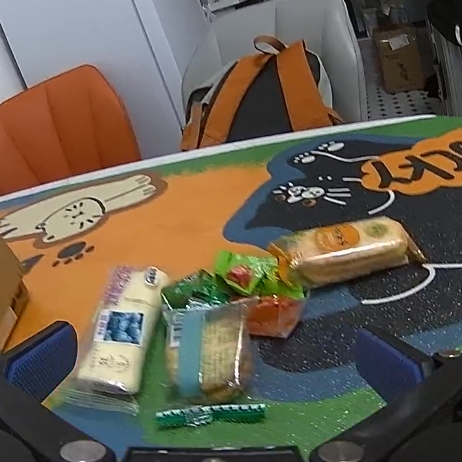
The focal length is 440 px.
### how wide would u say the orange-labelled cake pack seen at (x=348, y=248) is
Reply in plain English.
About 4.0 cm, judging by the image.

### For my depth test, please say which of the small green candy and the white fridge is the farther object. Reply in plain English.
The white fridge sits farther back.

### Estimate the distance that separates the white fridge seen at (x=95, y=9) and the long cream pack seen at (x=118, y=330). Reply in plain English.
Just about 113.4 cm.

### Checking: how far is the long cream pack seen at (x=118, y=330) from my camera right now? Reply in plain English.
Its depth is about 28.8 cm.

